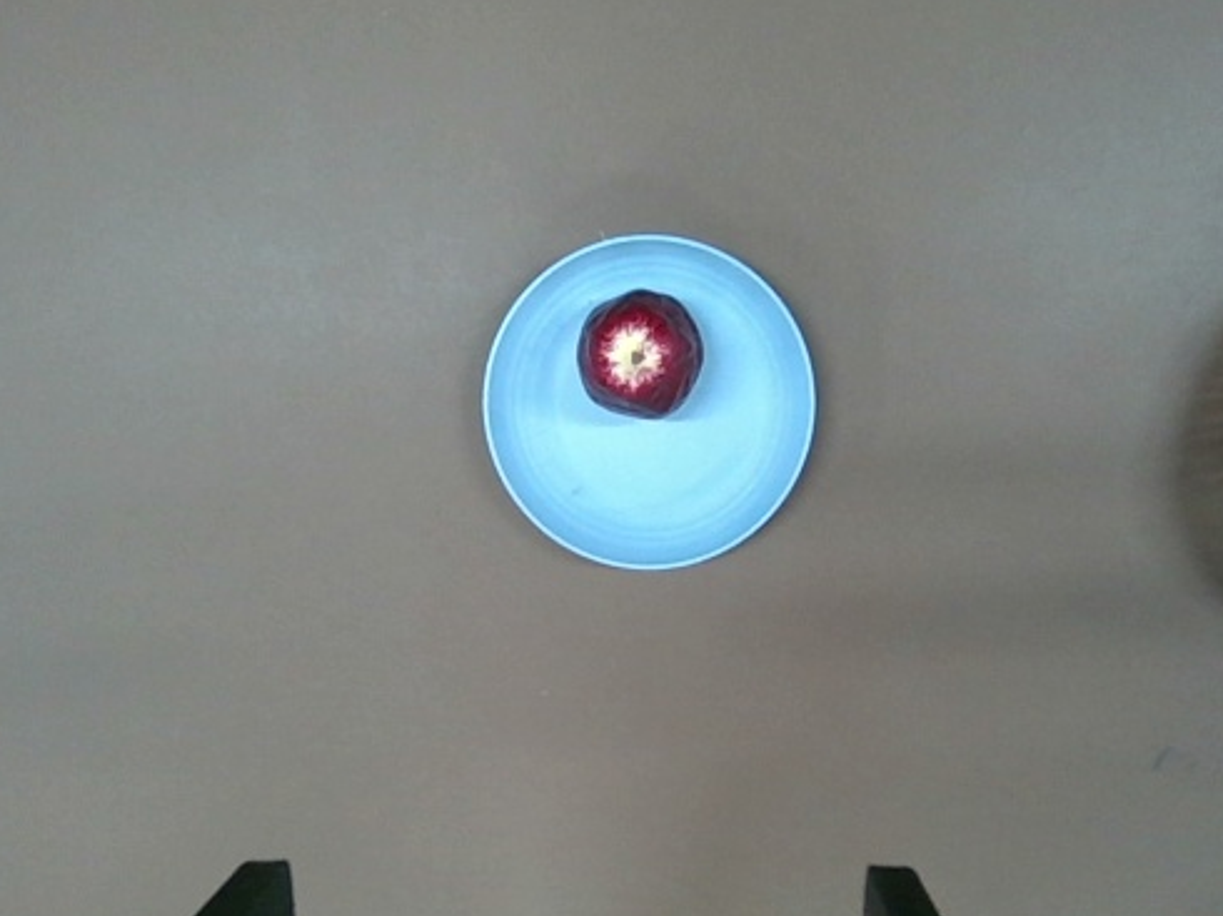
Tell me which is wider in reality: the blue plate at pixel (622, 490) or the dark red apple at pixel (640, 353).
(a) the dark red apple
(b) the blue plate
b
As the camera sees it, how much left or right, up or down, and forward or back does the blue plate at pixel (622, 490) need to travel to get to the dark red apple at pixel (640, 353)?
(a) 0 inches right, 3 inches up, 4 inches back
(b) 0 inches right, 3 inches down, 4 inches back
a
